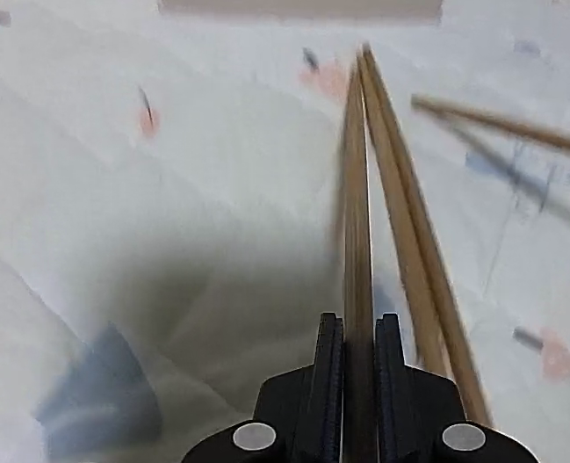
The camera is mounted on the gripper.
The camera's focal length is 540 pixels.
Check if the spot at pixel column 382, row 218 is closer to camera than the spot at pixel column 390, row 384.
1. Yes 2. No
2
Depth reading at the spot at pixel column 288, row 60?
1. 8 cm 2. 4 cm 3. 28 cm 4. 15 cm
3
Range to the spot at pixel column 175, row 108?
1. 6 cm 2. 24 cm 3. 3 cm 4. 12 cm
2
Say which is nearer to the lens: the spot at pixel column 9, row 10 or the spot at pixel column 86, row 243.
1. the spot at pixel column 86, row 243 2. the spot at pixel column 9, row 10
1
What's the distance between the spot at pixel column 390, row 384 and the spot at pixel column 382, row 218?
1. 6 cm 2. 43 cm 3. 12 cm 4. 23 cm
3
How far away does the spot at pixel column 147, row 57 sit from the point where this was shot?
1. 48 cm 2. 26 cm
2
